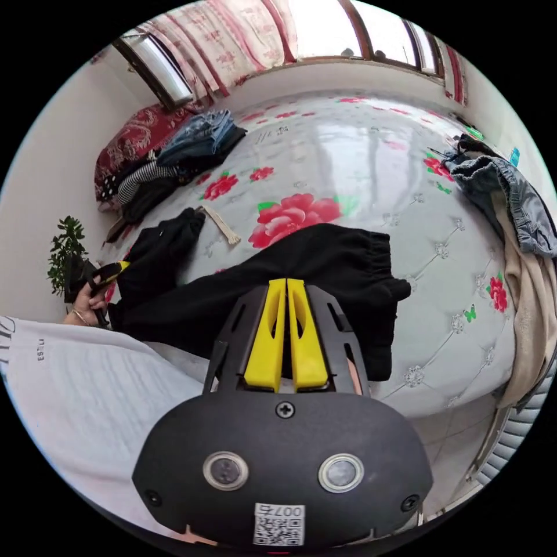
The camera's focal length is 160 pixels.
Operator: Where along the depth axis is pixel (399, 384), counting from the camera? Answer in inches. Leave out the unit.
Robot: 9.5
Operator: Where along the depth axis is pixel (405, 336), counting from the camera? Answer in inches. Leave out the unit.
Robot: 10.8
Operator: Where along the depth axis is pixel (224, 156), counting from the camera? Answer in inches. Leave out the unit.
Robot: 32.3
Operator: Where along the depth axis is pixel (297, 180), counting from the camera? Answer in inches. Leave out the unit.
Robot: 21.1
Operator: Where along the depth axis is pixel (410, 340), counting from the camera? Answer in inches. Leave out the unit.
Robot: 10.5
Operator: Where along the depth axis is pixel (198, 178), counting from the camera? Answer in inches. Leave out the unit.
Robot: 33.0
